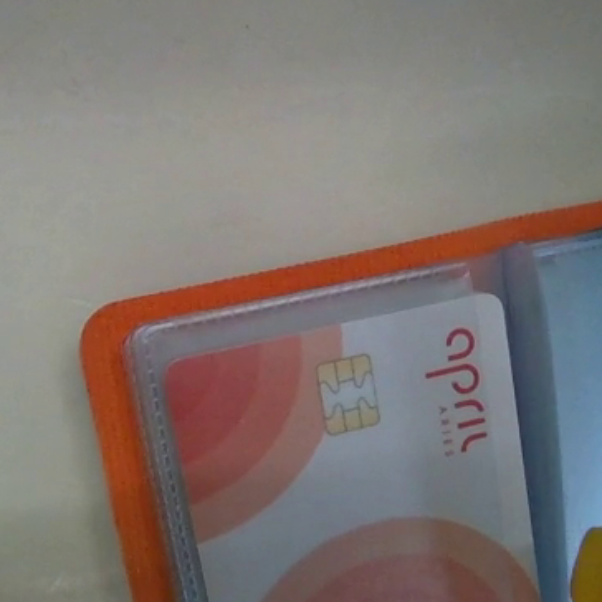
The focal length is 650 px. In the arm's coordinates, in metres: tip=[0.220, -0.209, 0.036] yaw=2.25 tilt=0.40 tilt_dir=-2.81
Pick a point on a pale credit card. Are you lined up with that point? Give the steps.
Pale credit card: at (367, 490)
Going straight down, the gripper lands at: (233, 526)
Error right in the picture ≈ 0.023 m
Error up in the picture ≈ 0.006 m
Picture right, in the arm's axes = (cos(yaw), sin(yaw)) = (cos(2.25), sin(2.25)) = (-0.628, 0.778)
Picture up, in the arm's axes = (-sin(yaw), cos(yaw)) = (-0.778, -0.628)
Move = error right × picture right + error up × picture up = 0.023 × (-0.628, 0.778) + 0.006 × (-0.778, -0.628) = (-0.019, 0.014) m
New position = tip + move = (0.220, -0.209) + (-0.019, 0.014) = (0.201, -0.195) m
Distance to move = √((-0.019)² + 0.014²) = 0.024 m
Lined up (within 0.02 m)? 0.024 ≥ 0.02, so no
